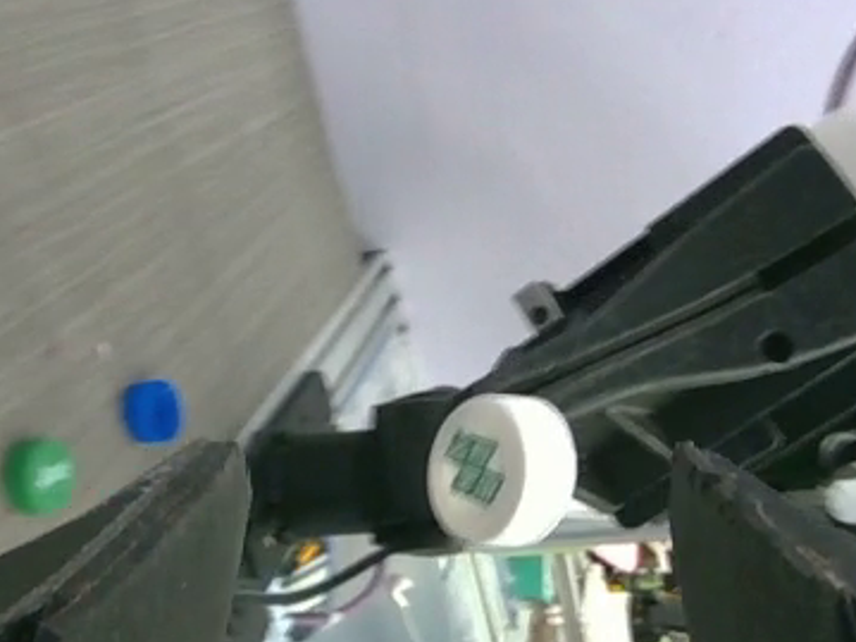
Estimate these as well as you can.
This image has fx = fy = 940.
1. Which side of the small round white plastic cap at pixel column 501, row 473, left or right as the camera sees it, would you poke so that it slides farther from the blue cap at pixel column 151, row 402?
left
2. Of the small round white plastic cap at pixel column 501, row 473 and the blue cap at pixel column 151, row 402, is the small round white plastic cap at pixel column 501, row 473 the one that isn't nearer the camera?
no
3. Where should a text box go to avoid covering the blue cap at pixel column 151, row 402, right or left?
right
